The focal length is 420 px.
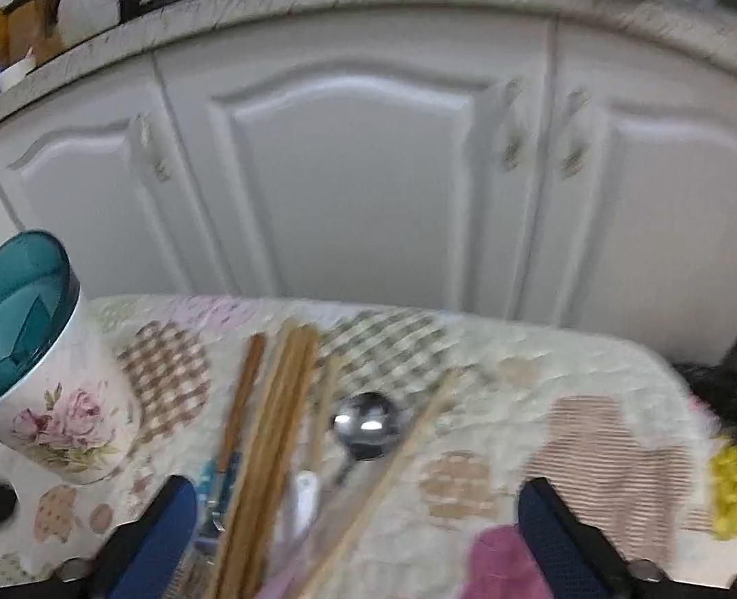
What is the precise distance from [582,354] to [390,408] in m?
0.15

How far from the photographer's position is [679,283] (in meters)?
0.51

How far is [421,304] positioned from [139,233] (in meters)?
0.47

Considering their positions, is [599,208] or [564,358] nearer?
[564,358]

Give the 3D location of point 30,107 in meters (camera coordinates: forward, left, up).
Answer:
(0.438, 0.498, 0.322)

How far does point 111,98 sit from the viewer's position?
1.452ft

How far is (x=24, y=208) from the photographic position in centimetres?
59.3

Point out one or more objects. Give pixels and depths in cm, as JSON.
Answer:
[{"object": "fork", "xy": [213, 501], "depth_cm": 22.1}, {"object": "metal spoon", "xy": [365, 422], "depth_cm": 23.6}, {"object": "quilted table cover", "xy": [565, 429], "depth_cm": 23.7}]

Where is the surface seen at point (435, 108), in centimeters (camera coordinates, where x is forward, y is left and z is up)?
(42.6, -7.4, 21.1)

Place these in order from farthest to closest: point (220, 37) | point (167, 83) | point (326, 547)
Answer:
point (167, 83), point (220, 37), point (326, 547)

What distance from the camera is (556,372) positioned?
10.58 inches

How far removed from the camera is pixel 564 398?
0.831ft

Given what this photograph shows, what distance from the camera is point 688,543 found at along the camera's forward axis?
0.534 feet

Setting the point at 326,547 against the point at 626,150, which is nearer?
the point at 326,547

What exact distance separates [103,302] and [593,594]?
45.6 centimetres

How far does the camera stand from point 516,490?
0.698ft

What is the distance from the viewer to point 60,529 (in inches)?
7.92

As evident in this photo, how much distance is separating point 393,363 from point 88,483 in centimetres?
23.7
